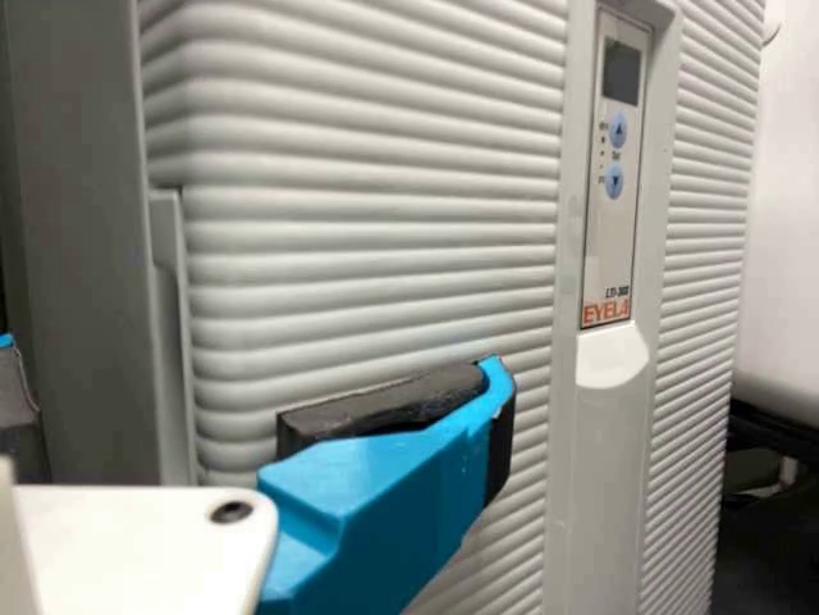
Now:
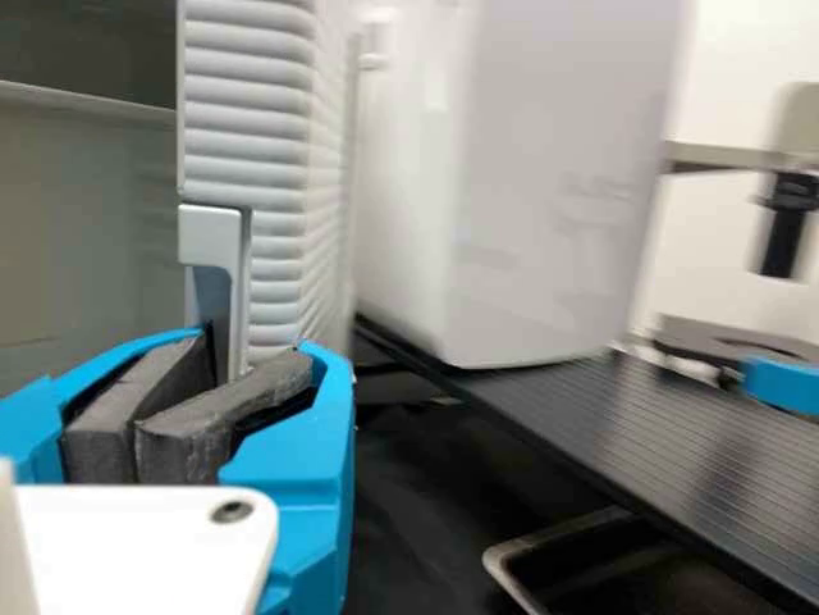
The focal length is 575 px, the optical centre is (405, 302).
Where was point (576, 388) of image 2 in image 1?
out of view
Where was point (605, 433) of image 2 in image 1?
out of view
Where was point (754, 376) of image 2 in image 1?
out of view
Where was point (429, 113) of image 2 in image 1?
out of view
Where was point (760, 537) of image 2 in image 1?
out of view
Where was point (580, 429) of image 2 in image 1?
out of view
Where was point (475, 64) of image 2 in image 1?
out of view
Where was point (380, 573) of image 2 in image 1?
out of view
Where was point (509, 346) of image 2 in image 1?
out of view
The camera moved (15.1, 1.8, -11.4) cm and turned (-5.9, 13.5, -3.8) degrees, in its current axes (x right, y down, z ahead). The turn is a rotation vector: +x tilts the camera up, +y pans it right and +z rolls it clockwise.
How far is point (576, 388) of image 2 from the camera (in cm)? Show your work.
Match in image 1: out of view, so can't triangulate
Depth ≈ 43.1 cm
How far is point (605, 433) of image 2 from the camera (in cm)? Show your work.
Match in image 1: out of view, so can't triangulate
Depth ≈ 35.5 cm
